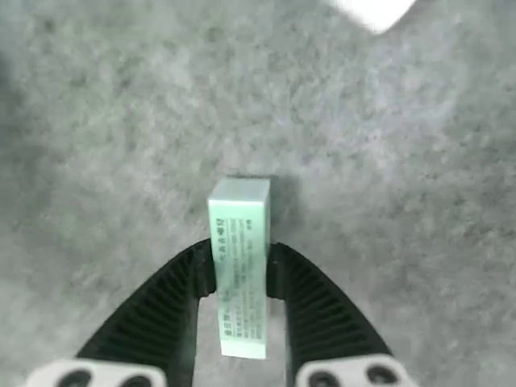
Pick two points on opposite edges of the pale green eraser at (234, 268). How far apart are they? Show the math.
Real size: about 1.6 cm
Endpoints: (214, 268), (266, 268)
Size in the image = 266 - 214 = 52 px
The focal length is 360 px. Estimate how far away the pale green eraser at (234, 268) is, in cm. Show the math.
Depth = focal length * real size / size in the image = 360 * 1.6 / 52 = 11.1 cm
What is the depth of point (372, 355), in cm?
8.0
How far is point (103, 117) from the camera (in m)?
0.11
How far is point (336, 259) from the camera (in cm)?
12.5
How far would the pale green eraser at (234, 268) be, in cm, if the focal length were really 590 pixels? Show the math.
Depth = focal length * real size / size in the image = 590 * 1.6 / 52 = 18.2 cm
